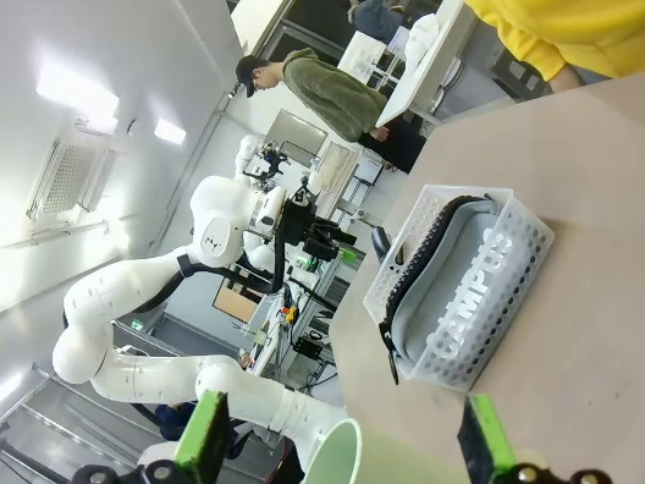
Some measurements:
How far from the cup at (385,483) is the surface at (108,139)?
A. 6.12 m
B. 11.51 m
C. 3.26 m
C
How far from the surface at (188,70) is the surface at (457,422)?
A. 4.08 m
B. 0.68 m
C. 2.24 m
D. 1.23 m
A
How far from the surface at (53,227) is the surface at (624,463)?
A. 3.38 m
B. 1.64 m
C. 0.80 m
A
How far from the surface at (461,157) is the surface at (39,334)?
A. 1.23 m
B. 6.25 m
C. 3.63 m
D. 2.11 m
C
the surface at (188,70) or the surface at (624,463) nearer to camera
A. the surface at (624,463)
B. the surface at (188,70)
A
